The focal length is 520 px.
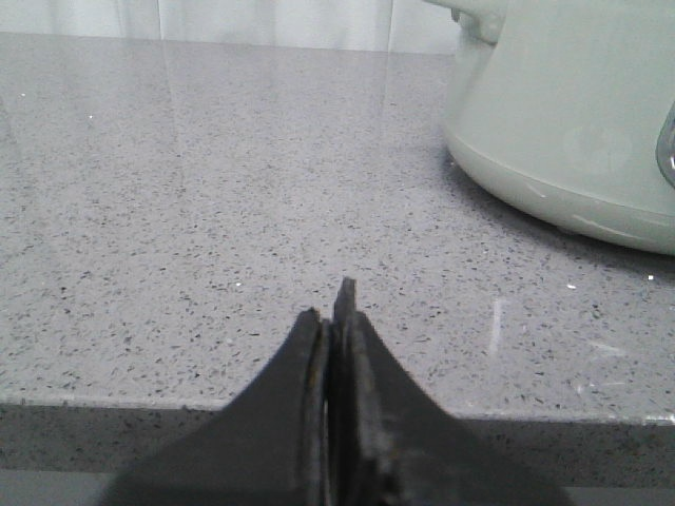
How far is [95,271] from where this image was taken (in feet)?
0.810

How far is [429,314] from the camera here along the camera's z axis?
8.98 inches

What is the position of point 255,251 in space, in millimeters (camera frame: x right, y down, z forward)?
(-43, 11, 267)

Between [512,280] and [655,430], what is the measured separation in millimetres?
89

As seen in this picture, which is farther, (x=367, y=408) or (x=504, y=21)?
(x=504, y=21)

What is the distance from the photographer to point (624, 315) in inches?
9.21

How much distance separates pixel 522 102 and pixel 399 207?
0.303 feet

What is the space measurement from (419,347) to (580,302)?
8.6 cm

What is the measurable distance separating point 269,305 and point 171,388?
57 millimetres

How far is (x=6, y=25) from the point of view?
0.741 metres

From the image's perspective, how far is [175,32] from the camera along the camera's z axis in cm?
74.0

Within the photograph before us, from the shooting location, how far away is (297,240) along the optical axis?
0.279m

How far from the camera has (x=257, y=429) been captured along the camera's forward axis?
2.70 inches

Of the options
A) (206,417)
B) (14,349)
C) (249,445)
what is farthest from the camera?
(14,349)

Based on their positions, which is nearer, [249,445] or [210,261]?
[249,445]

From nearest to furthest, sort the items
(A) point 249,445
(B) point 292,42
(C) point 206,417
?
(A) point 249,445, (C) point 206,417, (B) point 292,42

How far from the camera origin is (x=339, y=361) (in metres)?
0.114

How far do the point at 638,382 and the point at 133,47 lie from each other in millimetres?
693

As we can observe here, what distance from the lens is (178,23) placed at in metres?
0.734

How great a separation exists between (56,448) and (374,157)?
27.5cm

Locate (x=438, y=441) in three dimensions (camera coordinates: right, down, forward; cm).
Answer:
(1.3, 2.7, 6.8)

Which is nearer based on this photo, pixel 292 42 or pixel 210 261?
pixel 210 261

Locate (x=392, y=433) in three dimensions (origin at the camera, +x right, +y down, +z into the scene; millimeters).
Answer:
(7, 27, 69)
